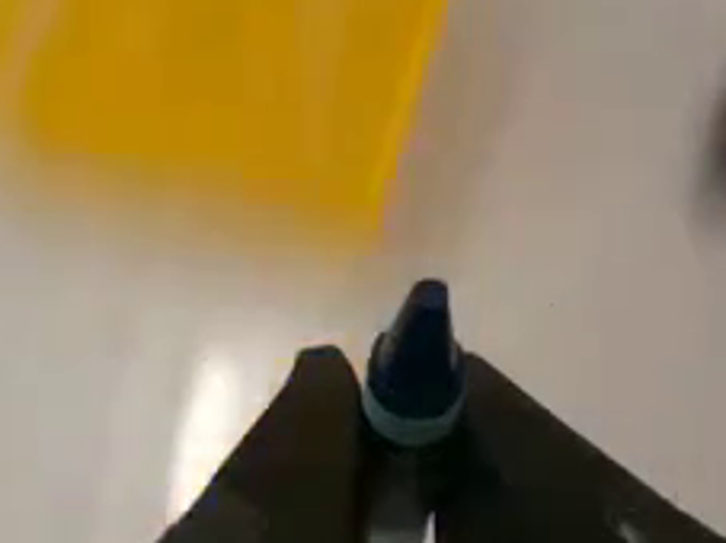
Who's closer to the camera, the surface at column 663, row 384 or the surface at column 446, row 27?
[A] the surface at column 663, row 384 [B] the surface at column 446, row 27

A

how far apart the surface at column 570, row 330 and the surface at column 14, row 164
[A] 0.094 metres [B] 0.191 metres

B

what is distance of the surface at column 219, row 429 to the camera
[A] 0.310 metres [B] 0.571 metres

A

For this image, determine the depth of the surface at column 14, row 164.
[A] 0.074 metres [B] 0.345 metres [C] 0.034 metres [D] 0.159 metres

B

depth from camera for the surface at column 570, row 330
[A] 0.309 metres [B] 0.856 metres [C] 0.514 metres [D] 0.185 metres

A

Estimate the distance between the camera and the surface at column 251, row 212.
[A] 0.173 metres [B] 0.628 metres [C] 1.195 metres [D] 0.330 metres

D

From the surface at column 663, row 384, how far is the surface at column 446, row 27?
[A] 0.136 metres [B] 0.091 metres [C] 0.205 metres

A

